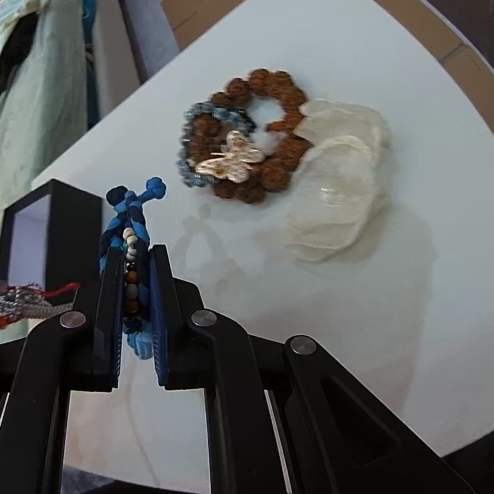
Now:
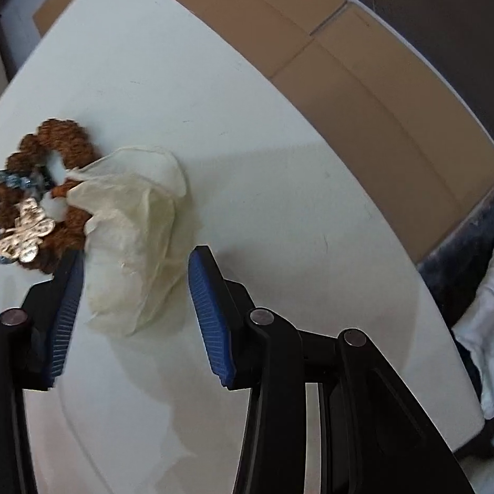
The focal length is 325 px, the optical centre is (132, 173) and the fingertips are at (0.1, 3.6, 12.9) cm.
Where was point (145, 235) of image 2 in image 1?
[374, 162]
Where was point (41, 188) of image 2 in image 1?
[246, 125]
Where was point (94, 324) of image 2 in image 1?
[292, 246]
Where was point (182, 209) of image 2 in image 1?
[385, 152]
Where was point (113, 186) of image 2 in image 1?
[353, 114]
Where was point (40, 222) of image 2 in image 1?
[248, 151]
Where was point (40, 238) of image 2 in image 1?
[249, 164]
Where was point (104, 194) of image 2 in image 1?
[340, 122]
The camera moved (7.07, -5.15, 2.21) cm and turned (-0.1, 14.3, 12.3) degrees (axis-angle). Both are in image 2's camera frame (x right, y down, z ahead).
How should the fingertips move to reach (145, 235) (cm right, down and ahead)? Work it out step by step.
Same point in image 1: (374, 162)
Lens distortion: too large to triangulate
Estimated depth ≈ 12.8 cm
Right of the camera = (x - centre x) × depth / focal length = (145 - 132) × 12.8 / 325 = 0.5 cm
Down from the camera = (y - centre y) × depth / focal length = (235 - 173) × 12.8 / 325 = 2.4 cm
From the fingertips = (right, down, depth) - fingertips = (0.5, 2.4, 12.8) - (0.1, 3.6, 12.9) = (0.4, -1.2, -0.1) cm
Is that point where the fingertips would close? maybe
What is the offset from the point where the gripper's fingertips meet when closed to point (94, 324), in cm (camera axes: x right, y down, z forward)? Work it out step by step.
Same point in image 1: (292, 246)
Lens distortion: too large to triangulate
Estimated depth ≈ 14.8 cm
Right of the camera ≈ -1.9 cm
Down from the camera ≈ 7.5 cm
From the fingertips = (right, down, depth) - fingertips = (-1.9, 7.5, 14.8) - (0.1, 3.6, 12.9) = (-2.0, 3.9, 1.9) cm
Is that point where the fingertips would close? no
